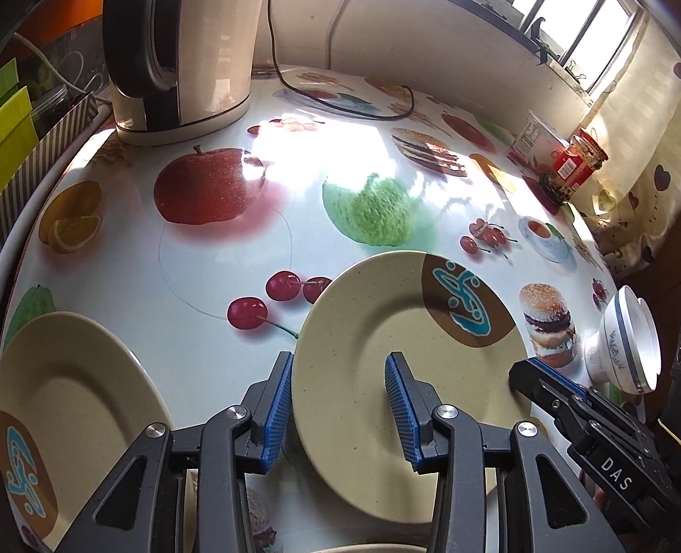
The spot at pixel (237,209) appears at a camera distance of 6.5 inches.
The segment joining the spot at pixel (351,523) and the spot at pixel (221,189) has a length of 8.4 inches.
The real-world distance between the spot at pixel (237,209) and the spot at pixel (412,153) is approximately 7.3 inches.
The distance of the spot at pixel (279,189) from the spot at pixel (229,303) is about 3.5 inches.
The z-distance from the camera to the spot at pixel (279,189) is 7.2 inches.
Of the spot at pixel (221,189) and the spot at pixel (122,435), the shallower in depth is the spot at pixel (122,435).
